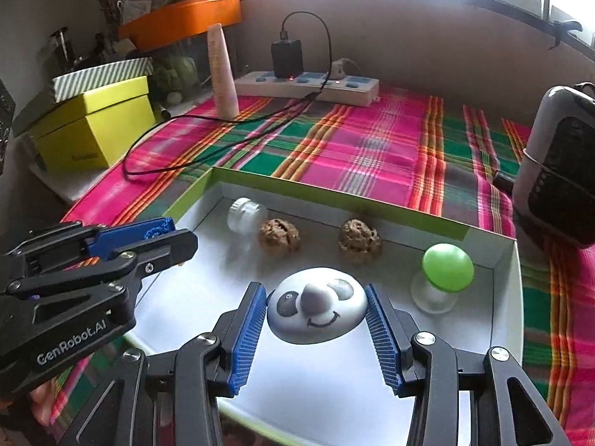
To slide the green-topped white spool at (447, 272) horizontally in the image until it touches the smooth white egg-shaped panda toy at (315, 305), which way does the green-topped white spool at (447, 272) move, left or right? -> left
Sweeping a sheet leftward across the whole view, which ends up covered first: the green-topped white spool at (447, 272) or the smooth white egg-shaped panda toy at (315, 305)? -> the green-topped white spool
